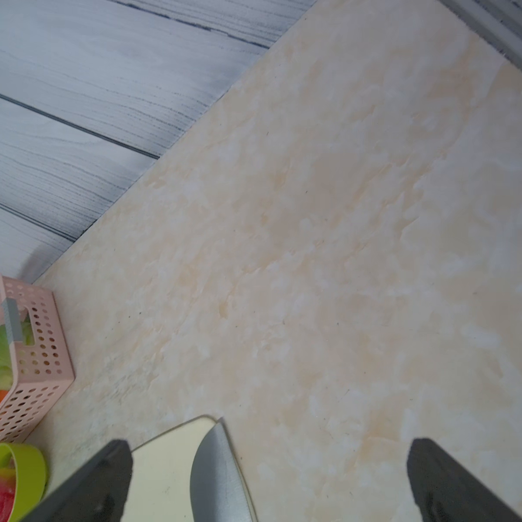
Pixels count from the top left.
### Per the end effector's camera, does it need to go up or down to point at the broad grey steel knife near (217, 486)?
Down

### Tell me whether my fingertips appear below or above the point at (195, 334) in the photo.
Below

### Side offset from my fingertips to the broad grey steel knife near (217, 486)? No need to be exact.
Left by 57 mm

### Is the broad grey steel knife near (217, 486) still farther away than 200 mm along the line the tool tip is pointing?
No

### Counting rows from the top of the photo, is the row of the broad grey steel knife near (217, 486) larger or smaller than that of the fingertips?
Larger

